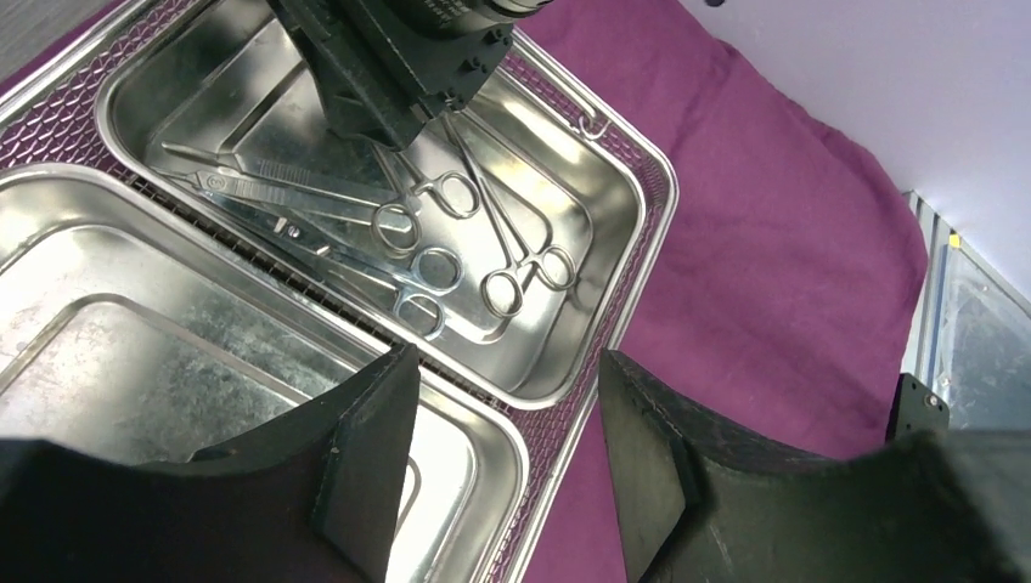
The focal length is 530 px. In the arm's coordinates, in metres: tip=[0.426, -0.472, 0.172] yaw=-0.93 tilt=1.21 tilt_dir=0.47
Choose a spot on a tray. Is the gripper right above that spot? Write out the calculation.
Tray: at (162, 349)
Where the gripper would land: (397, 403)
Error right in the image ≈ -0.106 m
Error up in the image ≈ 0.018 m
Image right, in the arm's axes = (cos(yaw), sin(yaw)) = (cos(-0.93), sin(-0.93)) = (0.598, -0.802)
Image up, in the arm's axes = (-sin(yaw), cos(yaw)) = (0.802, 0.598)
Move = error right × image right + error up × image up = -0.106 × (0.598, -0.802) + 0.018 × (0.802, 0.598) = (-0.049, 0.096) m
Goal = tip + move = (0.426, -0.472) + (-0.049, 0.096) = (0.377, -0.376) m
Length of the move = √((-0.049)² + 0.096²) = 0.108 m
Lined up (within 0.02 m)? 0.108 ≥ 0.02, so no
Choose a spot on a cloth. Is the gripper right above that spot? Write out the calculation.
Cloth: at (767, 330)
Where the gripper would land: (397, 403)
Error right in the image ≈ 0.287 m
Error up in the image ≈ 0.069 m
Image right, in the arm's axes = (cos(yaw), sin(yaw)) = (cos(-0.93), sin(-0.93)) = (0.598, -0.802)
Image up, in the arm's axes = (-sin(yaw), cos(yaw)) = (0.802, 0.598)
Move = error right × image right + error up × image up = 0.287 × (0.598, -0.802) + 0.069 × (0.802, 0.598) = (0.227, -0.189) m
Goal = tip + move = (0.426, -0.472) + (0.227, -0.189) = (0.653, -0.661) m
Length of the move = √(0.227² + (-0.189)²) = 0.295 m
Lined up (within 0.02 m)? 0.295 ≥ 0.02, so no
